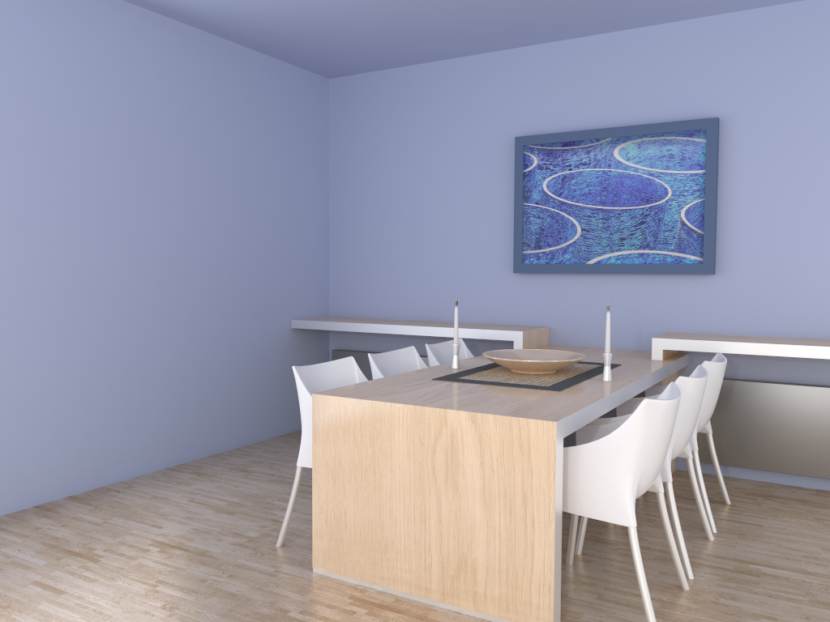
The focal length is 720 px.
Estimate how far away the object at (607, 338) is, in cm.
320.1
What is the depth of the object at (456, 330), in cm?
358.8
